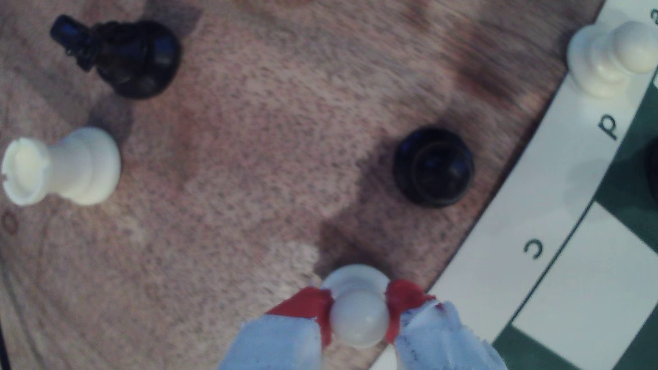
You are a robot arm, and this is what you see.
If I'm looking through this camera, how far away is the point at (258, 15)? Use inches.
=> about 4.8 inches
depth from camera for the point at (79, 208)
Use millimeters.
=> about 134 millimeters
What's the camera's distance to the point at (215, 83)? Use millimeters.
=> about 126 millimeters
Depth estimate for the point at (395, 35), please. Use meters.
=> about 0.119 meters
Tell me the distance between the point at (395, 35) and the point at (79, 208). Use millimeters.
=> about 98 millimeters
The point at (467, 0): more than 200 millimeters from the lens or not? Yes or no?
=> no
